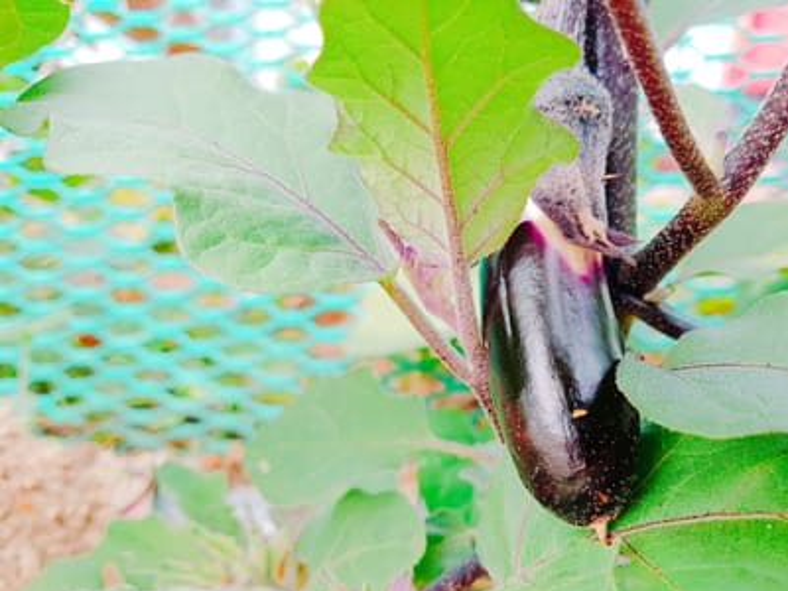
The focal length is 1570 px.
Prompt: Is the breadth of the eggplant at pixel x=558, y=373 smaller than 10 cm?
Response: yes

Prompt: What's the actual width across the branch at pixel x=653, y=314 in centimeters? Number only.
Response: 1.0

